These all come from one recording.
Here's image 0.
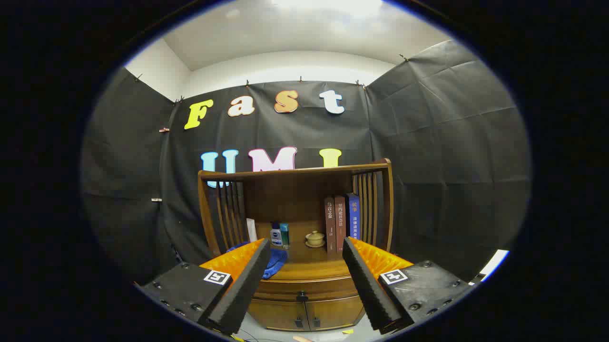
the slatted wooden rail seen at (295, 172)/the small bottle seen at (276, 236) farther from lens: small bottle
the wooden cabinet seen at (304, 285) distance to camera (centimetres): 35.9
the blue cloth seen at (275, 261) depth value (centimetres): 44.1
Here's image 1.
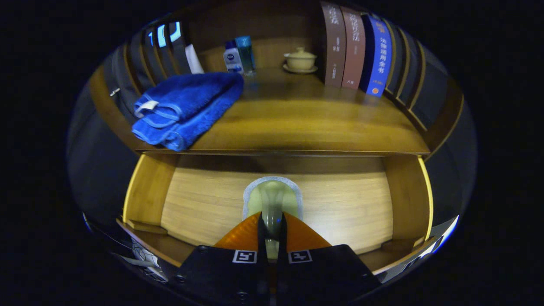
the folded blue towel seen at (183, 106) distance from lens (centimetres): 14.8
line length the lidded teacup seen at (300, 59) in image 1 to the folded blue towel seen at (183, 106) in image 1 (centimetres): 26.4
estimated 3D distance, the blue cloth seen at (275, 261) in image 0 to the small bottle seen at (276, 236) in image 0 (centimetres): 21.7
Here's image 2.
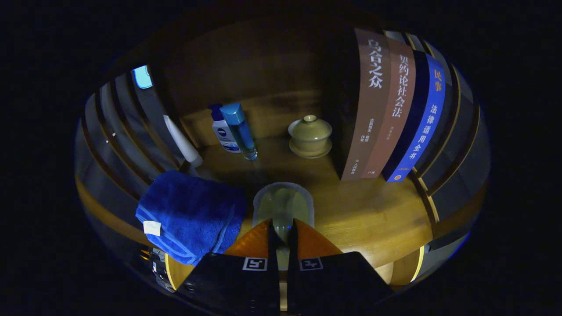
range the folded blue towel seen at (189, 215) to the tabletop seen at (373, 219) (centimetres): 26.9
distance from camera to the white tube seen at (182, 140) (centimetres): 25.5
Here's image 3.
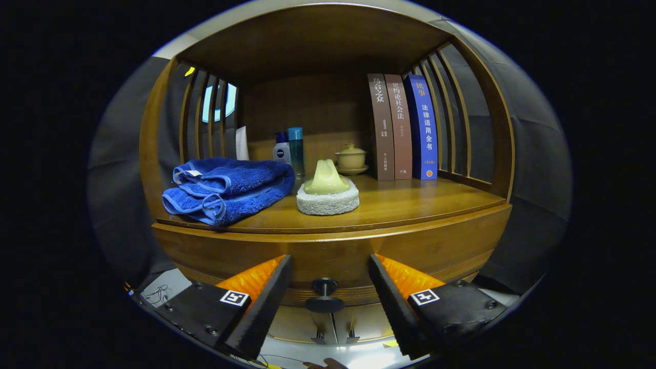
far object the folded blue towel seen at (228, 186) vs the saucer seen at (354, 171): saucer
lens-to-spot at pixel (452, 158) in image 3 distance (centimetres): 27.2
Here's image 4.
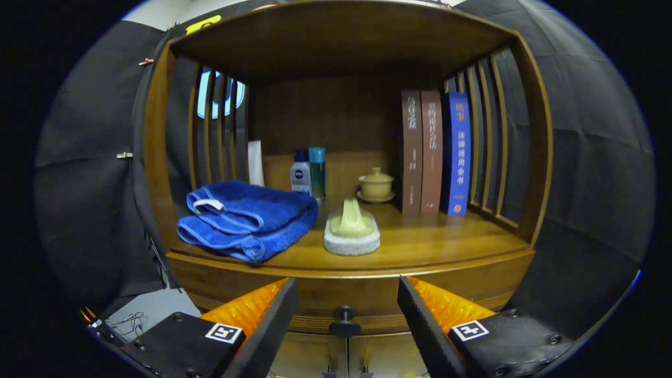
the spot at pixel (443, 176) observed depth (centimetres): 38.1
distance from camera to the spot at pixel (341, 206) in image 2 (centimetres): 20.2
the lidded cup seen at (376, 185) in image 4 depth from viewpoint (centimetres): 45.2
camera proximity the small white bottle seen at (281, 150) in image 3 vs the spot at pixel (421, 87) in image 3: spot at pixel (421, 87) in image 3
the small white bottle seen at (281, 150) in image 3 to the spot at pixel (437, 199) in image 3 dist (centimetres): 37.2
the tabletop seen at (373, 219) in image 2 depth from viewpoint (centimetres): 17.3
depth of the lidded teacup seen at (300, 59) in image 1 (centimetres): 24.6
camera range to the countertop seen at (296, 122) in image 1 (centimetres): 17.8
